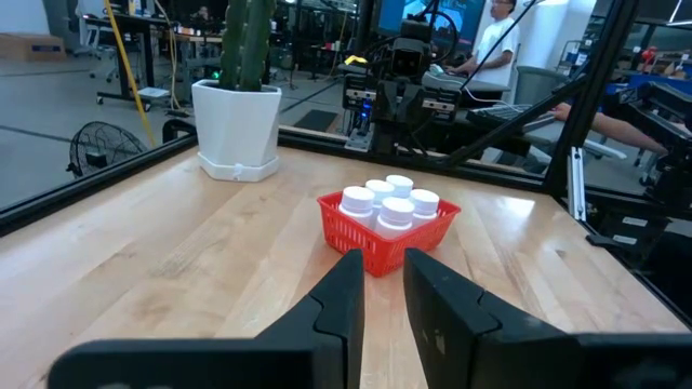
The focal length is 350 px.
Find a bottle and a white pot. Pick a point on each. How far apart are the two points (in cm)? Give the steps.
Bottle: pixel (395, 219), depth ≈ 37.8 cm
White pot: pixel (236, 117), depth ≈ 51.2 cm
Gap across the image ≈ 25.8 cm
Depth gap = 51.2 − 37.8 = 13.4 cm
Distance = √(gap across the image² + depth gap²) = √(25.8² + 13.4²) = 29.1 cm
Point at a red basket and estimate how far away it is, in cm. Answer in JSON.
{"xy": [349, 236], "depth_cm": 38.5}
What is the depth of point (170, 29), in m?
3.85
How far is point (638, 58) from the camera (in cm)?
455.4
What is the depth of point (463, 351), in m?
0.06
